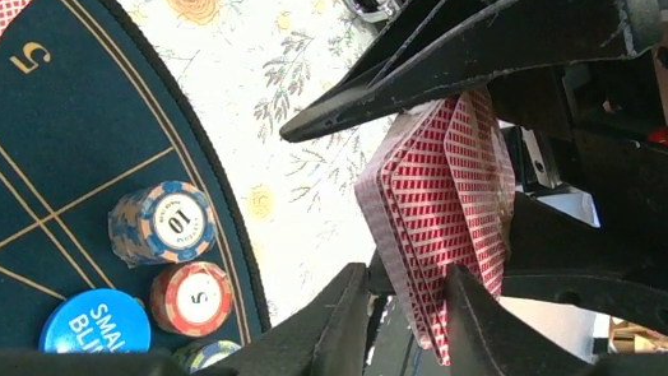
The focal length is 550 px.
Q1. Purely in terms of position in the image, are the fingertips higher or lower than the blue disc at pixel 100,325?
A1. In the image, the fingertips appear higher than the blue disc at pixel 100,325.

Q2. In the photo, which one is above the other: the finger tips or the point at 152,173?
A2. The point at 152,173 appears above the finger tips in the photo.

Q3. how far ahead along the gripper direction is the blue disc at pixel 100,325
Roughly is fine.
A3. Estimated 4 centimetres.

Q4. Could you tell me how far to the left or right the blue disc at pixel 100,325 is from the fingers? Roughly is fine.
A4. Around 15 centimetres left.

